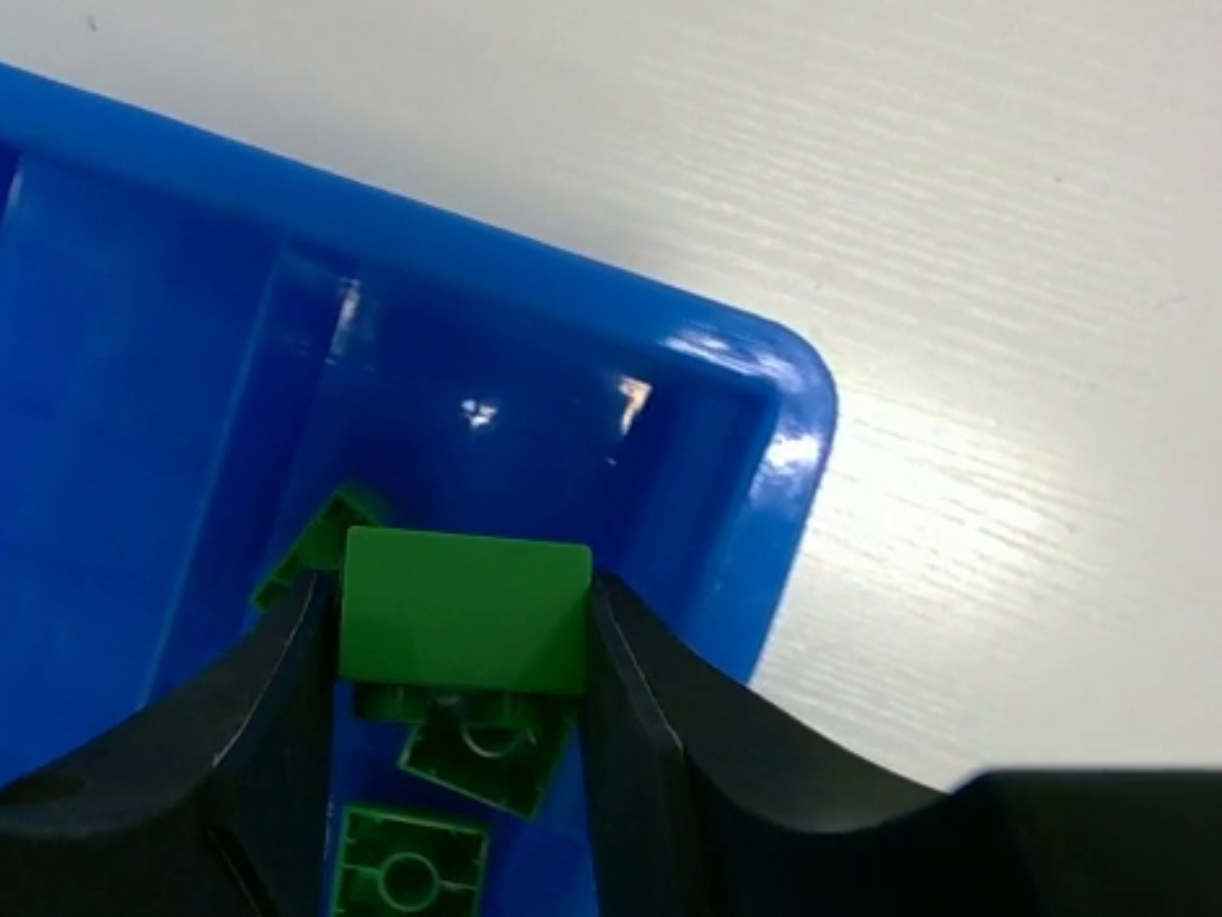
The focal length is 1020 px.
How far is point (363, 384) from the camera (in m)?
0.230
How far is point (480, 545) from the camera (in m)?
0.131
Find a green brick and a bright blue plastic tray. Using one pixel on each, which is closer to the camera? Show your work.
Green brick: pixel (444, 610), depth: about 12.9 cm
Bright blue plastic tray: pixel (6, 356), depth: about 23.7 cm
Comparison: 12.9 < 23.7
Closer to the camera: green brick
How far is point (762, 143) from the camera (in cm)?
22.3
